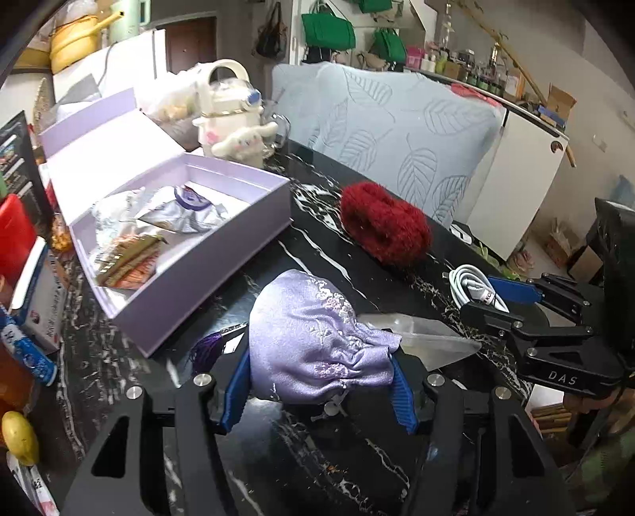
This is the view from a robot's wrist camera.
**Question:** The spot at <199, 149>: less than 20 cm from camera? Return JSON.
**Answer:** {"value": false}

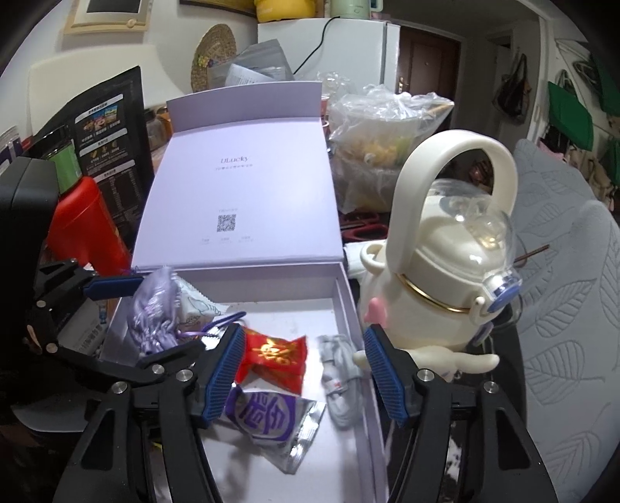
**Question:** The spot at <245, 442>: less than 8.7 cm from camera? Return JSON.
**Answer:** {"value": false}

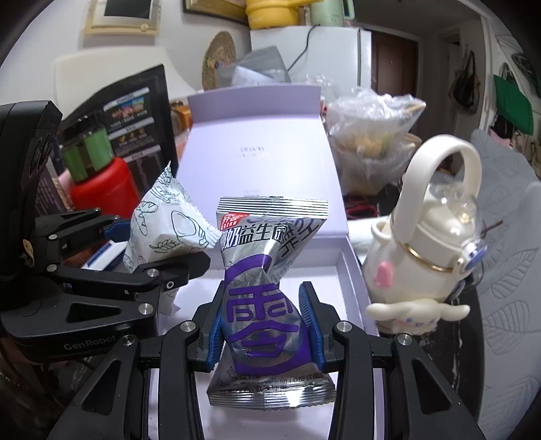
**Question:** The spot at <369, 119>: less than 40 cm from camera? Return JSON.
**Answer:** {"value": true}

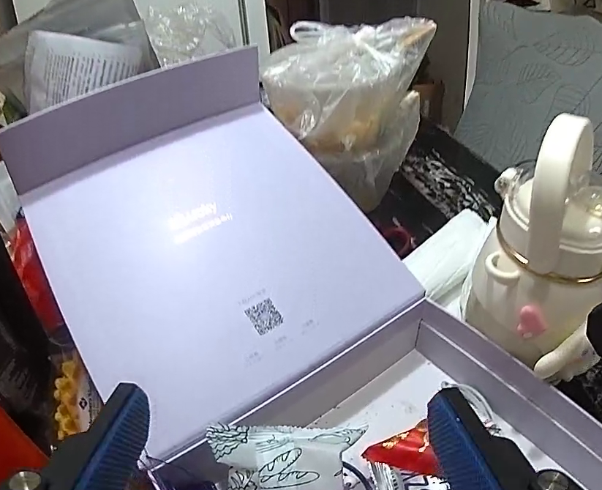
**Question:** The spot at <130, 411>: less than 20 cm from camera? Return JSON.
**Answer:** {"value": true}

